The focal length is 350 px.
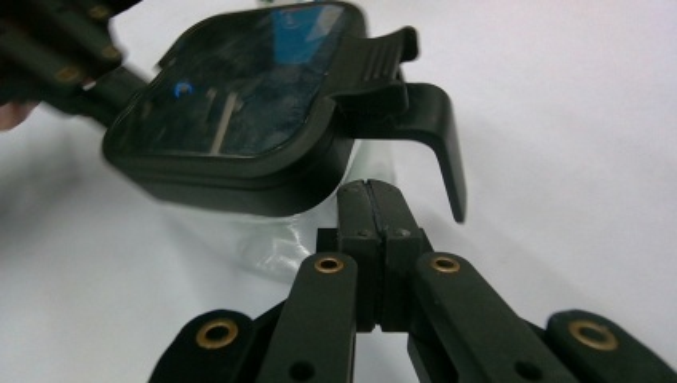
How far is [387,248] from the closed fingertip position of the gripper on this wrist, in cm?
3.7

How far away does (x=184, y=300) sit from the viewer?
6.46 inches

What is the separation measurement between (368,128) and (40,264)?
22.3 centimetres

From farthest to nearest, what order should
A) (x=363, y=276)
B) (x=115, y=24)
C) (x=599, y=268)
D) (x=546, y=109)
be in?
(x=115, y=24) > (x=546, y=109) > (x=599, y=268) > (x=363, y=276)

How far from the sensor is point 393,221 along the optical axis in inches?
3.29

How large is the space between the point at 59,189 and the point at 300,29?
0.748 ft

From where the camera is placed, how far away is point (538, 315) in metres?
0.12

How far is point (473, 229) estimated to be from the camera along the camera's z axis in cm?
14.9

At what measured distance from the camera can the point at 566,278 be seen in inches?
5.10

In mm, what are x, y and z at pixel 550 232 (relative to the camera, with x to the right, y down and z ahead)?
(86, 17, 140)

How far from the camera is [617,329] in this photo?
2.22 inches

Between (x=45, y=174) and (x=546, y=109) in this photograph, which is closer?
(x=546, y=109)

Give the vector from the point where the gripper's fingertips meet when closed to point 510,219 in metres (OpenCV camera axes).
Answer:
(0.065, 0.006, 0.035)

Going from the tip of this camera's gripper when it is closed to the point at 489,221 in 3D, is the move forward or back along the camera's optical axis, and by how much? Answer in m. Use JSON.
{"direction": "forward", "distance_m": 0.037}

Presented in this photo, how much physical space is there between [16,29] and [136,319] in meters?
0.13

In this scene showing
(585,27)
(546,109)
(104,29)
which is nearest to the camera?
(104,29)

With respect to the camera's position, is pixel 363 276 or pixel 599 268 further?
pixel 599 268

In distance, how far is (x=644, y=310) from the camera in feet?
0.39

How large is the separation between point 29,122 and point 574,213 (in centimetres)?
40.4

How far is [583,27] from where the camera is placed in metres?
0.20

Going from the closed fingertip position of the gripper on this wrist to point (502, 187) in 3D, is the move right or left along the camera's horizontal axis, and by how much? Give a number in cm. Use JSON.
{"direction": "right", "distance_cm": 6.6}

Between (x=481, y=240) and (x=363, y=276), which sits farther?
(x=481, y=240)

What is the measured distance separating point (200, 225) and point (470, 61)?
184 mm

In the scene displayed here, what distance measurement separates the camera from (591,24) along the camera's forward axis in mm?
202

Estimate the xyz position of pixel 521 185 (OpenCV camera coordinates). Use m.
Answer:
(0.082, -0.002, 0.155)

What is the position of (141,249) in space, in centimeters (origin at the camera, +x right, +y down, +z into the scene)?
(-10.7, 3.2, 18.8)

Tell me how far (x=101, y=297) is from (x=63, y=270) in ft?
0.13
